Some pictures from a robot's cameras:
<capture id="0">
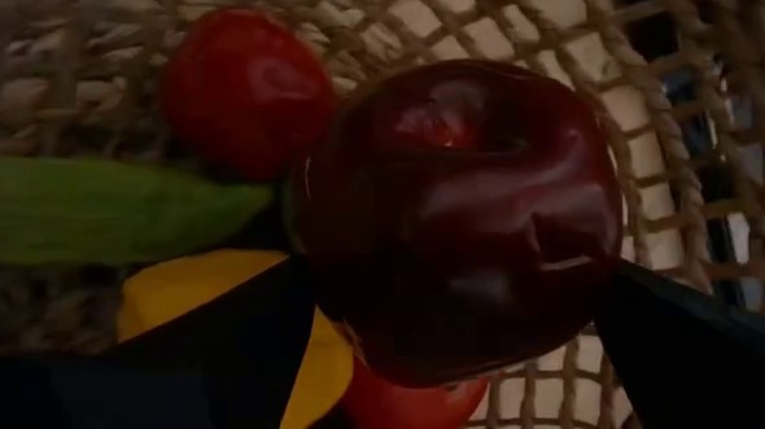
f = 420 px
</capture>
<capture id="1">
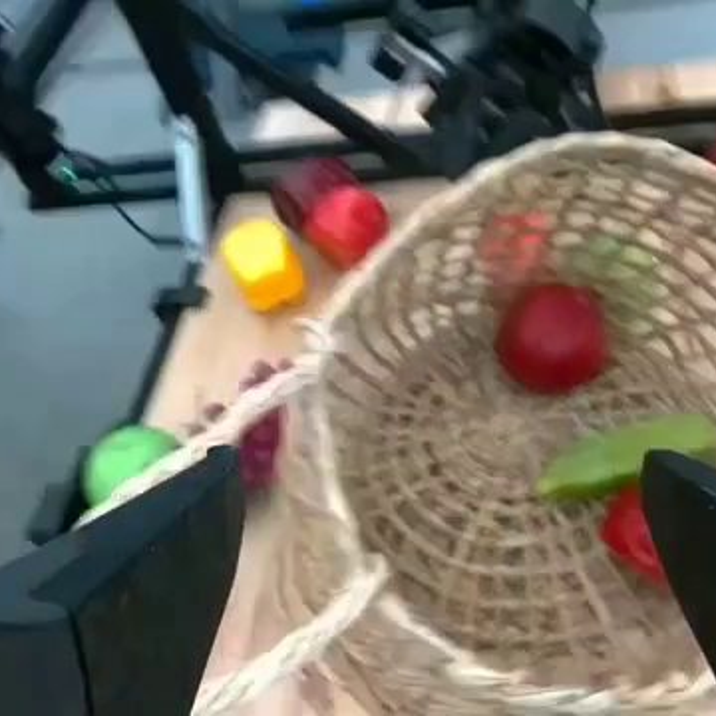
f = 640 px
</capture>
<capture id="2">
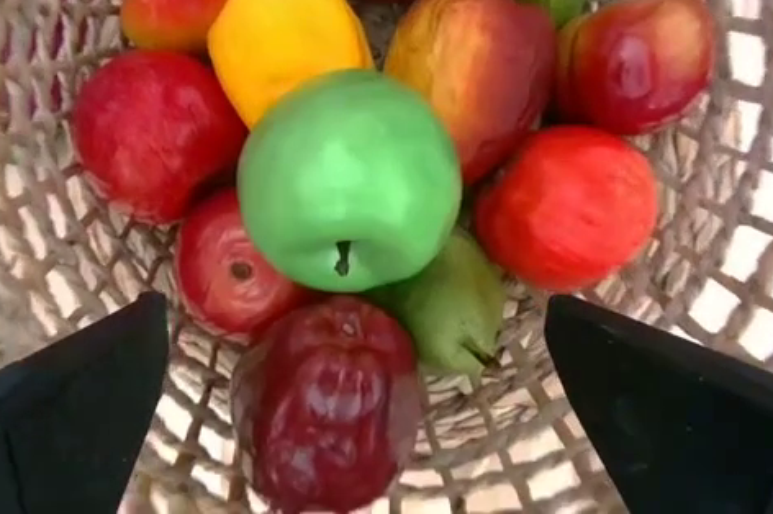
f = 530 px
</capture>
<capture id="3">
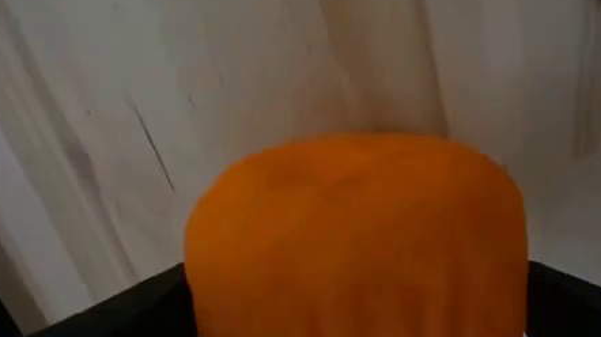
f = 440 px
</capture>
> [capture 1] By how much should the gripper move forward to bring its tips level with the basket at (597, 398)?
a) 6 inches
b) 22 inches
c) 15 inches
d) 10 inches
c)
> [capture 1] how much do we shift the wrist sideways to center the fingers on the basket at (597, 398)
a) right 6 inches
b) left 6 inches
a)
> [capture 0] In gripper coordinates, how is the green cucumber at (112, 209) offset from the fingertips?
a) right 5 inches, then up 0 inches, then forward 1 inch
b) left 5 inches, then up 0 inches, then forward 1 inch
b)
